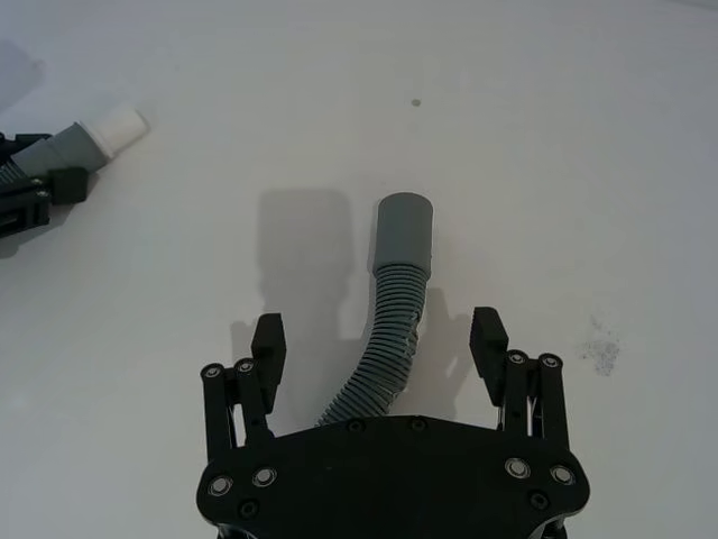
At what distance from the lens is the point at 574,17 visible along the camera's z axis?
0.29 metres

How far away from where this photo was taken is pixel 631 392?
0.20 m

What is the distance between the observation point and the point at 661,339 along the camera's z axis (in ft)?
0.69

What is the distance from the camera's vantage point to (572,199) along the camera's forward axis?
245 mm

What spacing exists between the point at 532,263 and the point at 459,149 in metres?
0.08

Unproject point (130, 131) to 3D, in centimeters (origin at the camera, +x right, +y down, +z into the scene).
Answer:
(-13.2, -7.9, 25.0)

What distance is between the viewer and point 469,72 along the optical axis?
276mm

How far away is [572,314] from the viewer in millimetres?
215

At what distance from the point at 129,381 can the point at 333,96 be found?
0.635 feet

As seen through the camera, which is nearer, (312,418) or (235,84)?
(312,418)

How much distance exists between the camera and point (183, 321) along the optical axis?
222mm

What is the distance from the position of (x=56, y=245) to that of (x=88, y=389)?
81 mm

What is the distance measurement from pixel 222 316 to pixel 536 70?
242 mm

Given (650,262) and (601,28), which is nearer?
(650,262)

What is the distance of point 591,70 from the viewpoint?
10.98 inches

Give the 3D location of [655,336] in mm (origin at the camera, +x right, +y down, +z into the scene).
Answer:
(141, 32, 210)
